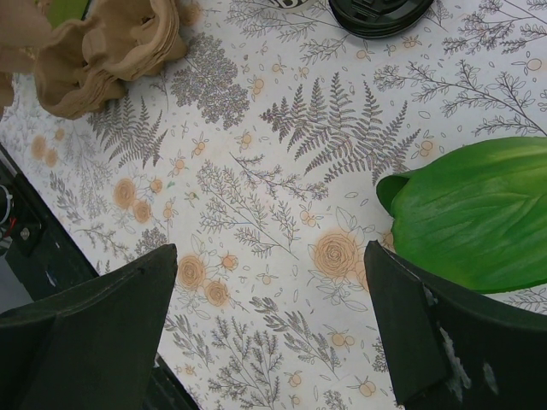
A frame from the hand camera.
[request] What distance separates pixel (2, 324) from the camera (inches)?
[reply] About 2.4 in.
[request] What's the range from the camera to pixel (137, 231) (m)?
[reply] About 0.426 m.
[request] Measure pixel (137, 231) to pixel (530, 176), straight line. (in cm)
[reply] About 40.2 cm.
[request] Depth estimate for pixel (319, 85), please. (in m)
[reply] About 0.328 m.
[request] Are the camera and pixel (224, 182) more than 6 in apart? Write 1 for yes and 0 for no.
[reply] 1
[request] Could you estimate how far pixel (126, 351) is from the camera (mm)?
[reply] About 99 mm.
